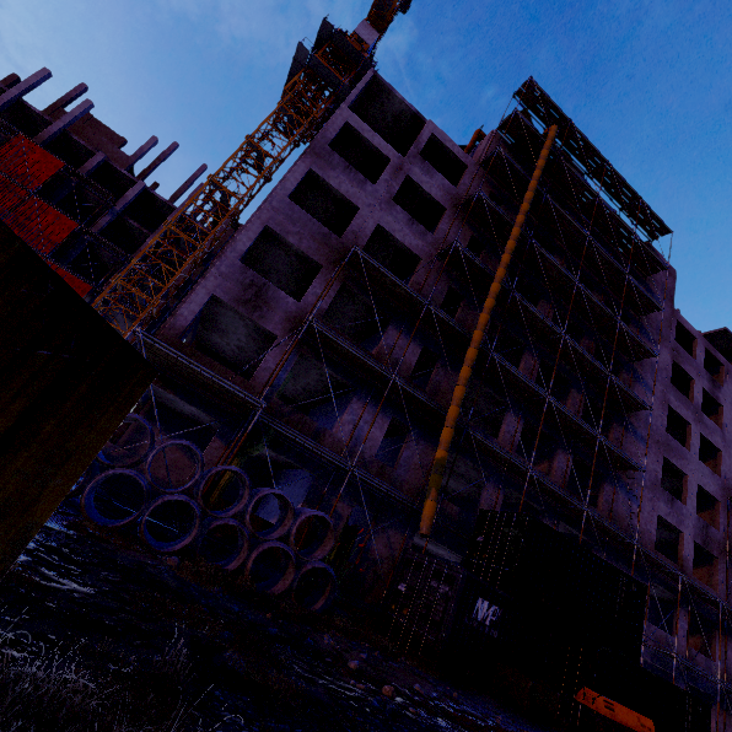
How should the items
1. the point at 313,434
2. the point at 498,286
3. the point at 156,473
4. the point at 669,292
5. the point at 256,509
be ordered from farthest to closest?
the point at 669,292, the point at 256,509, the point at 498,286, the point at 313,434, the point at 156,473

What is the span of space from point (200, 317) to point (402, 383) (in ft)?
33.7

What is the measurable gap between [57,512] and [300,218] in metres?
14.1

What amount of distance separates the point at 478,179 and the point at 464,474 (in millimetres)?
17487

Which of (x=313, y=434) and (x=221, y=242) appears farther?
(x=221, y=242)

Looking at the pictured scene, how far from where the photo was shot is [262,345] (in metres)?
18.6

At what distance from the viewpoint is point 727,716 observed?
22.7 metres

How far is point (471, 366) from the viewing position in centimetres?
1672

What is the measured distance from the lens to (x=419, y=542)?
2322 cm

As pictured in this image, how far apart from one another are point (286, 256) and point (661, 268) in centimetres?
2745

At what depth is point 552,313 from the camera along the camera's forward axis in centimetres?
2407

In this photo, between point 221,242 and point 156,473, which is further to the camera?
point 221,242

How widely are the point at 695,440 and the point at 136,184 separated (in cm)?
5230

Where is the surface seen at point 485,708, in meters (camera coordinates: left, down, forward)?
(-2.77, 7.93, 8.98)

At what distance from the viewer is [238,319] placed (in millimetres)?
17254

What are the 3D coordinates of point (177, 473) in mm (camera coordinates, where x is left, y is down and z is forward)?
(9648, 5505, 20053)

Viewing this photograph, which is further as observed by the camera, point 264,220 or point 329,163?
point 329,163

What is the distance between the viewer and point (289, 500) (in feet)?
32.4

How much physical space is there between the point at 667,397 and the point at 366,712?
31383 millimetres

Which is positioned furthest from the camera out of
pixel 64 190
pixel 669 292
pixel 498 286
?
pixel 64 190

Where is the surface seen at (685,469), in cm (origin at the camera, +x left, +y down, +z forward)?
(-2191, 712, 2675)

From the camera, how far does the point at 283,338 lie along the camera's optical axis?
1586 centimetres

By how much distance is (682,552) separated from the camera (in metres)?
24.5
